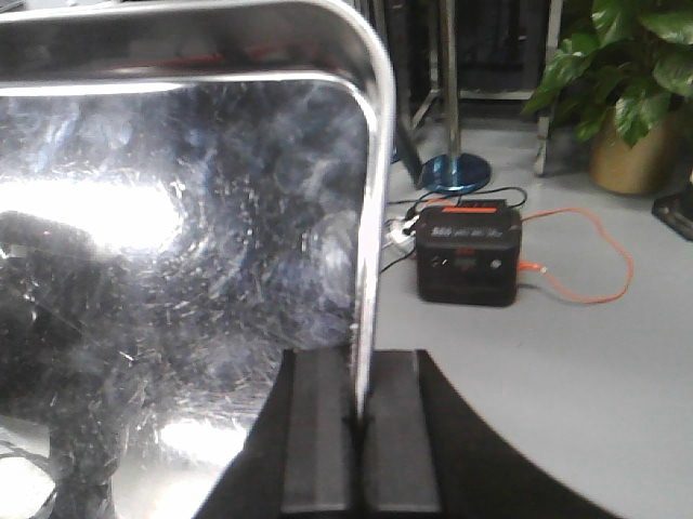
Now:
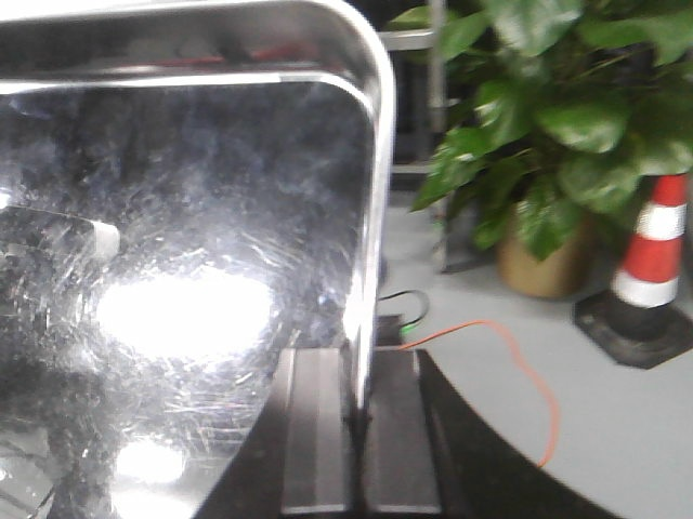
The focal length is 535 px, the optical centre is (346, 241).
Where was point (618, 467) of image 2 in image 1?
[617, 465]
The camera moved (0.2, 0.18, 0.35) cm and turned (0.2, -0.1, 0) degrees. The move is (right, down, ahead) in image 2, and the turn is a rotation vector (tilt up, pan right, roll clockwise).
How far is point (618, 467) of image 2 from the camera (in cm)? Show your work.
Same point in image 1: (617, 465)
Lens distortion: small
Corrected for the turn = (617, 465) rotated by (-0.2, 0.1, 0) degrees = (619, 467)
Parallax in x = 619 - 618 = 1 px, too small to triangulate
Estimated depth ≈ 116.1 cm
